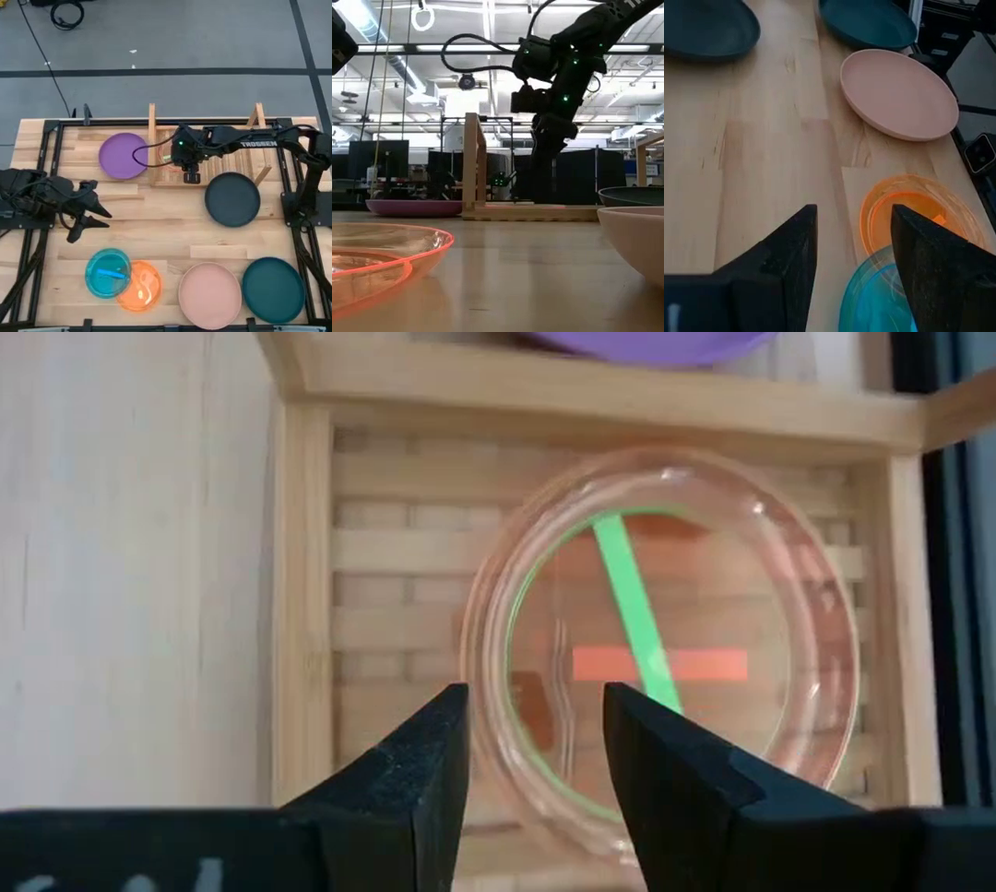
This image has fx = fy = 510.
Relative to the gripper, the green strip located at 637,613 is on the right.
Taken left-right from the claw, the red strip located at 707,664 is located 7.3 cm to the right.
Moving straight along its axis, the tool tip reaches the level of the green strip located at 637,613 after 8.7 cm.
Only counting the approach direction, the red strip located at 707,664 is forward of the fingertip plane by 8.5 cm.
